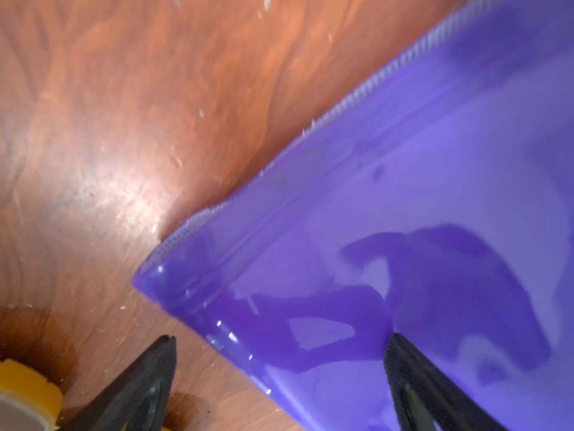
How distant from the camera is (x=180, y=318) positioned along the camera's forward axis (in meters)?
0.117

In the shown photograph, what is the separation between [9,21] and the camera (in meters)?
0.063

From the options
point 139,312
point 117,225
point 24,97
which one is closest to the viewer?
point 24,97

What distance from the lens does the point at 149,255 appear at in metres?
0.105

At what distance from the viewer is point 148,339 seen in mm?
130

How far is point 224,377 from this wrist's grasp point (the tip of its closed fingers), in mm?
89

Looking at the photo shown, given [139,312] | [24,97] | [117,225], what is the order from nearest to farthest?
[24,97] → [117,225] → [139,312]

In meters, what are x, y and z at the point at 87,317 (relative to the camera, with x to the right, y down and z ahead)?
(-0.097, 0.046, 0.116)

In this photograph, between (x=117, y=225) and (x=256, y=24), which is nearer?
(x=256, y=24)

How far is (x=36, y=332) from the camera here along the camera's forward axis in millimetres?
114

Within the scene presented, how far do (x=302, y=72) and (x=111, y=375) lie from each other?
0.588 ft

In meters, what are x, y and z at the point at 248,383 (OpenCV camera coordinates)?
(-0.027, 0.107, 0.166)

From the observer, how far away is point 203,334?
123 millimetres

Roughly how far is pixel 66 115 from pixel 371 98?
10.3 cm

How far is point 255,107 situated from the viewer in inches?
3.36

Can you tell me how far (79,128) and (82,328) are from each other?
0.309 ft

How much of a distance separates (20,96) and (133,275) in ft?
0.233

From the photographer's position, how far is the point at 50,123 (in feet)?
0.249

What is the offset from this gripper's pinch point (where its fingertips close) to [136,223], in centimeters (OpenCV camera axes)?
(-6.0, -4.6, 0.1)

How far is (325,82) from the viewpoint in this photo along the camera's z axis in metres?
0.086

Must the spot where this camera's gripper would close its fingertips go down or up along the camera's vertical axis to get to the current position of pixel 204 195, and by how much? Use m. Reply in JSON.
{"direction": "up", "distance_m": 0.057}

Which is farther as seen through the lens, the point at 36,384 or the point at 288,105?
the point at 36,384

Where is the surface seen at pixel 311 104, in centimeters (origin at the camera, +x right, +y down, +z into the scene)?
(0.9, -3.8, 8.9)

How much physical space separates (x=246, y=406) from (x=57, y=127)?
195 mm

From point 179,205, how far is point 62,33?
0.191 ft

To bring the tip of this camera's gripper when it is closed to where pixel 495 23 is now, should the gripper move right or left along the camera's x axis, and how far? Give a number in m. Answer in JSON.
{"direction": "right", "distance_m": 0.071}
